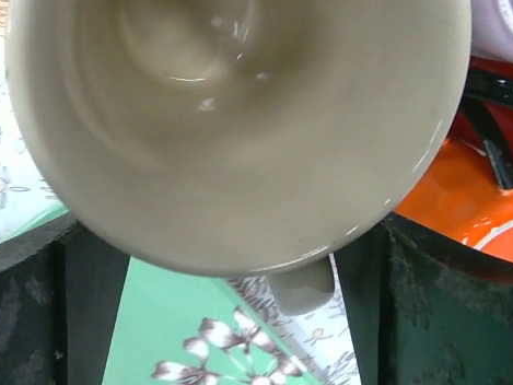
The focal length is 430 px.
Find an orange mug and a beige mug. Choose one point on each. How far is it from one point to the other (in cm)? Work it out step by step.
Orange mug: pixel (473, 197), depth ≈ 19.9 cm
Beige mug: pixel (236, 43), depth ≈ 15.3 cm
Difference in the image plane ≈ 12.7 cm
Depth difference = 19.9 − 15.3 = 4.6 cm
Distance = √(difference in the image plane² + depth difference²) = √(12.7² + 4.6²) = 13.5 cm
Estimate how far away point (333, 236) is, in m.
0.087
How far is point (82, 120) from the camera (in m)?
0.085
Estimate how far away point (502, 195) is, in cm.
19.4
